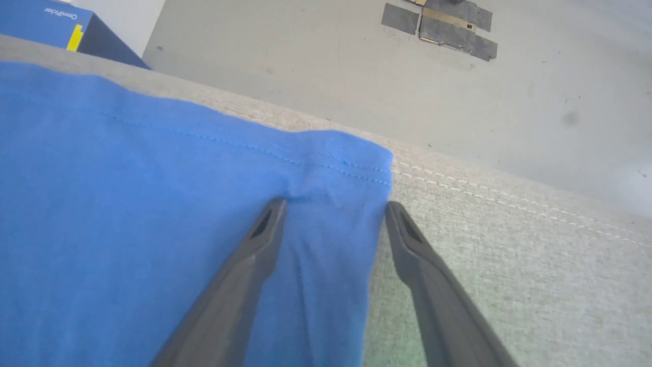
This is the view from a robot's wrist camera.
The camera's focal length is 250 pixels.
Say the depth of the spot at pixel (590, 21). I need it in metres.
0.570 m.
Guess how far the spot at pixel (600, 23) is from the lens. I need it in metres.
0.557 m.
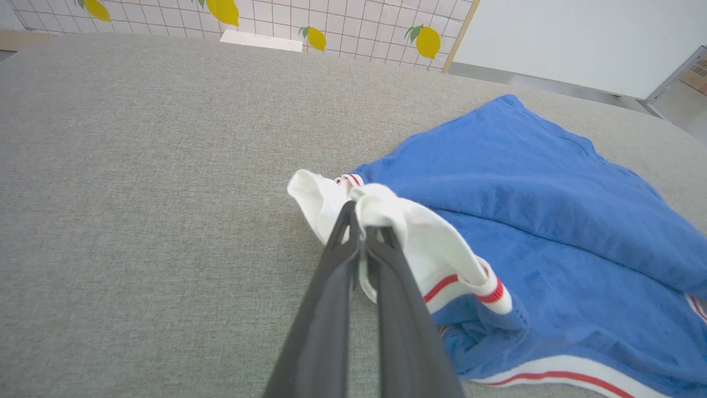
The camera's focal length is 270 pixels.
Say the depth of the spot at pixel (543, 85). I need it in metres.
1.166 m.
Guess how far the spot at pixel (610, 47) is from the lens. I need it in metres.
1.040 m.
